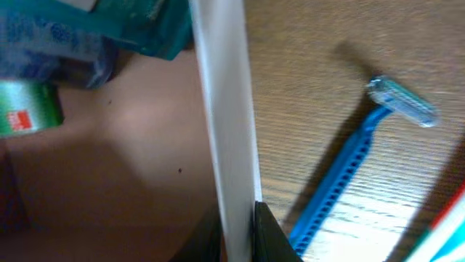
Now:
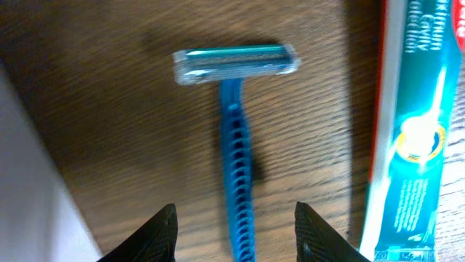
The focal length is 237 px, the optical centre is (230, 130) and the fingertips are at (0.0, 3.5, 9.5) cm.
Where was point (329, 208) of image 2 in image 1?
[382, 236]
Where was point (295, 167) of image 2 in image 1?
[375, 194]
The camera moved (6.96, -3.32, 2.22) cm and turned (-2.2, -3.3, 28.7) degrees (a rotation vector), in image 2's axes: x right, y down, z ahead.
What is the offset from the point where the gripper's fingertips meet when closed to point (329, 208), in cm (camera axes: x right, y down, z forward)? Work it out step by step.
Same point in image 1: (382, 236)
Lens distortion: small
With the camera's turn undone = (382, 236) rotated by (2.2, 3.3, -28.7) degrees = (432, 138)
Disparity in x = 432 − 329 = 103 px
Pixels from centre = 432 − 230 = 202 px
Depth = (focal length × move right − pixels from centre × move ahead) / disparity = (237 × 6.96 − 202 × 2.22) / 103 = (1649.52 − 448.44) / 103 = 1201.08 / 103 = 11.7 cm
Right of the camera = (x − centre x) × depth / focal length = (329 − 230) × 11.7 / 237 = 4.9 cm
Down from the camera = (y − centre y) × depth / focal length = (208 − 130) × 11.7 / 237 = 3.9 cm
Offset = (right, down, depth) − fingertips = (4.9, 3.9, 11.7) − (0.0, 3.5, 9.5) = (4.9, 0.4, 2.2) cm
Would the fingertips close on that exact spot? no
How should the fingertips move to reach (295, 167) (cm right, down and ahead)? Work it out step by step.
Same point in image 1: (375, 194)
Lens distortion: small
With the camera's turn undone = (375, 194) rotated by (2.2, 3.3, -28.7) degrees = (405, 104)
Disparity in x = 405 − 295 = 110 px
Pixels from centre = 405 − 230 = 175 px
Depth = (focal length × move right − pixels from centre × move ahead) / disparity = (237 × 6.96 − 175 × 2.22) / 110 = (1649.52 − 388.5) / 110 = 1261.02 / 110 = 11.5 cm
Right of the camera = (x − centre x) × depth / focal length = (295 − 230) × 11.5 / 237 = 3.2 cm
Down from the camera = (y − centre y) × depth / focal length = (167 − 130) × 11.5 / 237 = 1.8 cm
Offset = (right, down, depth) − fingertips = (3.2, 1.8, 11.5) − (0.0, 3.5, 9.5) = (3.2, -1.7, 2.0) cm
Would the fingertips close on that exact spot? no
